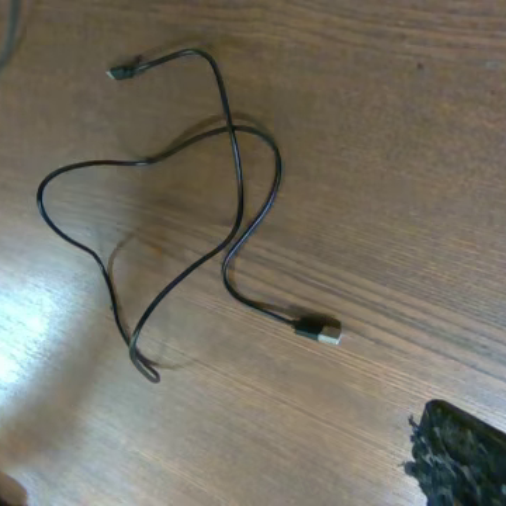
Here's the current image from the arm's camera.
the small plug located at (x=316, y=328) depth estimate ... 30 centimeters.
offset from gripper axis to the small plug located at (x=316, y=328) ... Right: 7 centimeters and down: 10 centimeters.
